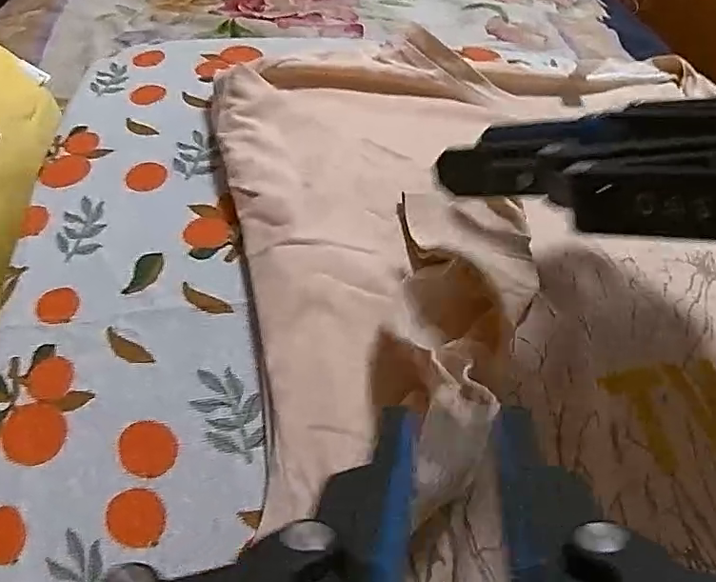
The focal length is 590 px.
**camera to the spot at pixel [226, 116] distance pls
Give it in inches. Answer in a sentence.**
The spot at pixel [226, 116] has a depth from the camera of 10.4 inches.

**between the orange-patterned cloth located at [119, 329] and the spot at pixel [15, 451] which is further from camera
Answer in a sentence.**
As for the orange-patterned cloth located at [119, 329] and the spot at pixel [15, 451], the farther away is the orange-patterned cloth located at [119, 329].

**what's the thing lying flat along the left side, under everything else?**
it's a white cloth printed with oranges and leaves.

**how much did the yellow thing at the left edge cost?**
can't tell from the photo

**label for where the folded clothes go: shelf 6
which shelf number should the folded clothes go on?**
shelf 6

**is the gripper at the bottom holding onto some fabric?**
yes, it has a bunched-up bit of fabric between its jaws.

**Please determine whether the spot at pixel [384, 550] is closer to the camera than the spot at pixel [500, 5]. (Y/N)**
Y.

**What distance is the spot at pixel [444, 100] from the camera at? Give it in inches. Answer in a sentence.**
The distance from the camera to the spot at pixel [444, 100] is 12.4 inches.

